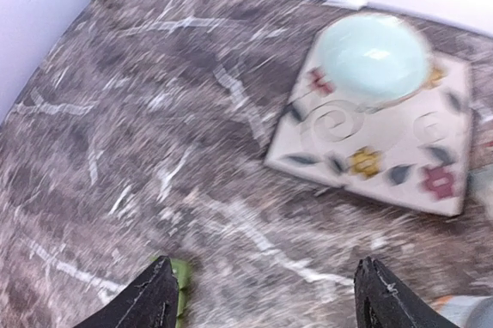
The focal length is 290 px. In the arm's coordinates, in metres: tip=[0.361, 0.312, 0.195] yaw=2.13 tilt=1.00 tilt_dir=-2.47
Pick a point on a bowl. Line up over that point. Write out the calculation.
Bowl: pixel (374, 57)
Going straight down, the gripper lands at: (300, 280)
Gap right in the image ~ 0.097 m
Gap up in the image ~ 0.218 m
Image right, in the arm's axes = (cos(yaw), sin(yaw)) = (cos(2.13), sin(2.13)) = (-0.531, 0.848)
Image up, in the arm's axes = (-sin(yaw), cos(yaw)) = (-0.848, -0.531)
Move = gap right * image right + gap up * image up = 0.097 * (-0.531, 0.848) + 0.218 * (-0.848, -0.531) = (-0.236, -0.034) m
New position = tip + move = (0.361, 0.312) + (-0.236, -0.034) = (0.125, 0.278) m
Distance to move = sqrt((-0.236)**2 + (-0.034)**2) = 0.238 m
Lined up before the move (within 0.02 m)? 0.238 >= 0.02, so no
